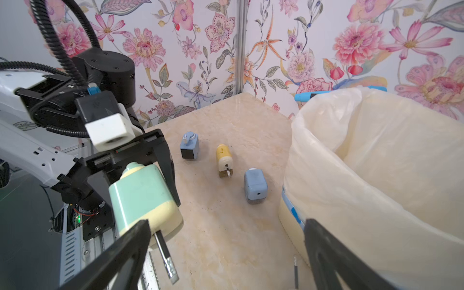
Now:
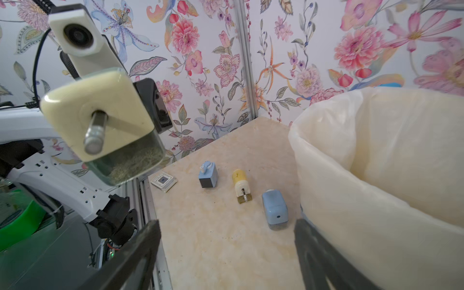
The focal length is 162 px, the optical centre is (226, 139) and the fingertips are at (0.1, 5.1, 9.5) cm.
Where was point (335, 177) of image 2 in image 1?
[338, 173]
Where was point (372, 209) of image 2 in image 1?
[368, 206]
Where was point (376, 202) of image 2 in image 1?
[373, 201]
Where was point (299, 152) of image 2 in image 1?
[301, 142]
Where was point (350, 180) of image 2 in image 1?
[353, 179]
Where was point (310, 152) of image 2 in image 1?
[316, 145]
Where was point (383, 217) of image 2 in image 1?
[375, 213]
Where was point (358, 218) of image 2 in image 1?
[349, 210]
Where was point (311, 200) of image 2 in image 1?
[299, 185]
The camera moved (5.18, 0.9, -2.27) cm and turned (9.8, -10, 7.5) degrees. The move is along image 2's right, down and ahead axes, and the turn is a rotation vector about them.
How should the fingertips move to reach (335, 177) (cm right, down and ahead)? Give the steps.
In image 1: (338, 173)
Lens distortion: small
With the camera's turn undone = (338, 173) rotated by (-9.8, 10, -7.5) degrees = (400, 191)
Parallax in x = 400 − 335 = 65 px
Pixels from centre = 400 − 226 = 174 px
Depth = (focal length × move right − pixels from centre × move ahead) ÷ parallax = (162 × 5.18 − 174 × (-2.27)) ÷ 65 = (839.16 − (-394.98)) ÷ 65 = 1234.14 ÷ 65 = 19.0 cm
Right of the camera ≈ 12.8 cm
Down from the camera ≈ 4.2 cm
From the fingertips = (right, down, depth) − fingertips = (12.8, 4.2, 19.0) − (0.1, 5.1, 9.5) = (12.7, -0.9, 9.5) cm
Between the fingers? no
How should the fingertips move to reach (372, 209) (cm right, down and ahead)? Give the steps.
In image 1: (368, 206)
Lens distortion: small
With the camera's turn undone = (368, 206) rotated by (-9.8, 10, -7.5) degrees = (459, 232)
Parallax in x = 459 − 372 = 87 px
Pixels from centre = 459 − 226 = 233 px
Depth = (focal length × move right − pixels from centre × move ahead) ÷ parallax = (162 × 5.18 − 233 × (-2.27)) ÷ 87 = (839.16 − (-528.91)) ÷ 87 = 1368.07 ÷ 87 = 15.7 cm
Right of the camera ≈ 14.2 cm
Down from the camera ≈ 6.4 cm
From the fingertips = (right, down, depth) − fingertips = (14.2, 6.4, 15.7) − (0.1, 5.1, 9.5) = (14.1, 1.3, 6.2) cm
Between the fingers? no
